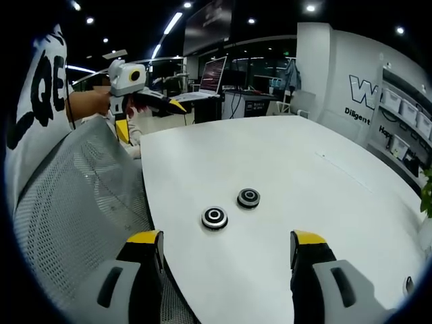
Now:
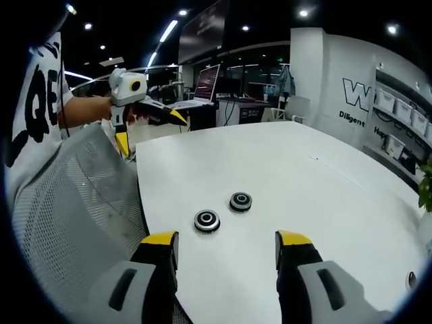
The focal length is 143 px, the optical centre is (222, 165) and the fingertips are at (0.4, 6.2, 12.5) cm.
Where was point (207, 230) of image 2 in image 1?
[215, 228]
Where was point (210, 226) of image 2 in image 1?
[217, 223]
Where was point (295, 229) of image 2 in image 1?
[308, 228]
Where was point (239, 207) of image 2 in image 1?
[247, 204]
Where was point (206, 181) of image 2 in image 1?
[212, 176]
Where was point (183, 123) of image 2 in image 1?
[182, 112]
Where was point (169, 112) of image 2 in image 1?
[168, 101]
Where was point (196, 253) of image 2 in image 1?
[203, 250]
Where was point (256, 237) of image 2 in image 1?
[265, 235]
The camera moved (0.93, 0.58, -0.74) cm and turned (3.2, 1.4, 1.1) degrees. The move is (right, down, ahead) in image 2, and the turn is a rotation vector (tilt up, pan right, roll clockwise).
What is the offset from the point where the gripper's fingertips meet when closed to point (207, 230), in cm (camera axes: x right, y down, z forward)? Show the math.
Match in image 1: (215, 228)
Lens distortion: small
Corrected for the turn = (215, 228) rotated by (-3.2, -1.4, -1.1) degrees = (213, 238)
Disparity in y = 238 - 230 = 8 px, too small to triangulate
Depth: about 21.1 cm
Right of the camera: about -2.3 cm
Down from the camera: about 10.5 cm
From the fingertips = (right, down, depth) - fingertips = (-2.3, 10.5, 21.1) - (0.4, 6.2, 12.5) = (-2.7, 4.3, 8.6) cm
Is that point where the fingertips would close? no
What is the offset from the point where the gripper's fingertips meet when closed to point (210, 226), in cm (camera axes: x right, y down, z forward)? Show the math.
Match in image 1: (217, 223)
Lens distortion: small
Corrected for the turn = (217, 223) rotated by (-3.2, -1.4, -1.1) degrees = (215, 233)
Disparity in y = 233 - 226 = 7 px, too small to triangulate
Depth: about 21.1 cm
Right of the camera: about -1.9 cm
Down from the camera: about 9.6 cm
From the fingertips = (right, down, depth) - fingertips = (-1.9, 9.6, 21.1) - (0.4, 6.2, 12.5) = (-2.3, 3.4, 8.6) cm
Is that point where the fingertips would close? no
